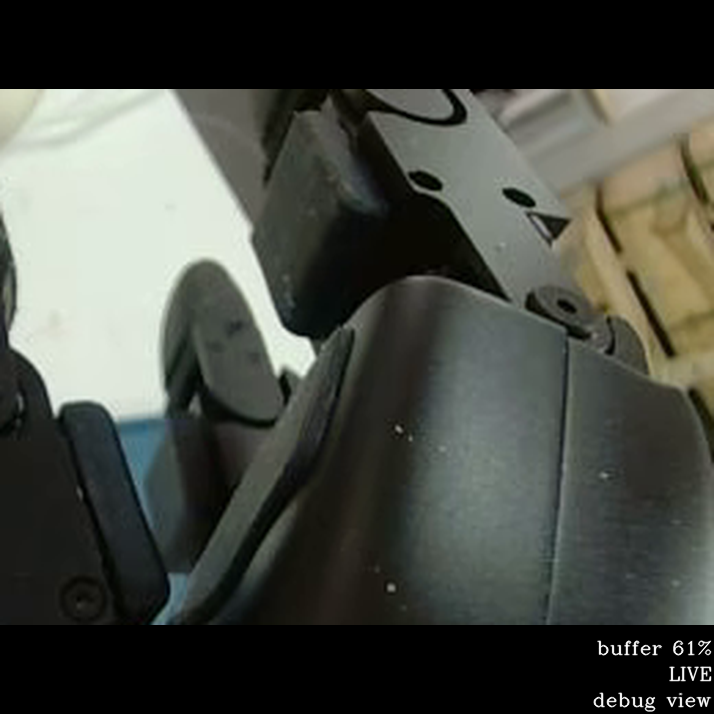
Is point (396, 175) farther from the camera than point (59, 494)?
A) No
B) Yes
B
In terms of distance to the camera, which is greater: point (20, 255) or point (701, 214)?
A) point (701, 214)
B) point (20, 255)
A
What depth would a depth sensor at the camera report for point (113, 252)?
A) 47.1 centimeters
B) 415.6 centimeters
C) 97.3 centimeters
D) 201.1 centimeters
A
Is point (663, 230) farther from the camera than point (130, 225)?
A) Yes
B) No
A
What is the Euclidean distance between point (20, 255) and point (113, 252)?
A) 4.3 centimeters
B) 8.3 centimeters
B
